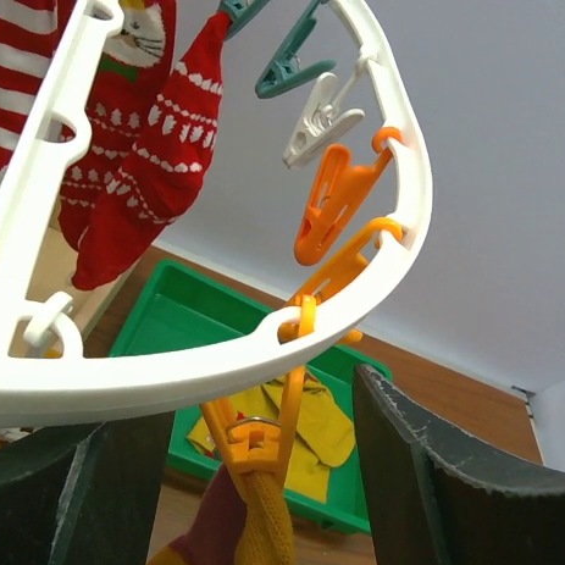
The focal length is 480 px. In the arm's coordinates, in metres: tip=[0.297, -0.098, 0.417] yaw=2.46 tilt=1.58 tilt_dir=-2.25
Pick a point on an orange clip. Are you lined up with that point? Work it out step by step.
Orange clip: pixel (251, 446)
Where the gripper would land, going straight down: (263, 375)
Error right in the image ≈ 0.002 m
Error up in the image ≈ -0.017 m
Image right, in the arm's axes = (cos(yaw), sin(yaw)) = (cos(2.46), sin(2.46)) = (-0.777, 0.630)
Image up, in the arm's axes = (-sin(yaw), cos(yaw)) = (-0.630, -0.777)
Move = error right * image right + error up * image up = 0.002 * (-0.777, 0.630) + (-0.017) * (-0.630, -0.777) = (0.009, 0.014) m
Target = tip + move = (0.297, -0.098) + (0.009, 0.014) = (0.306, -0.084) m
Distance to move = sqrt(0.009^2 + 0.014^2) = 0.017 m
Lined up (within 0.02 m)? 0.017 < 0.02, so yes
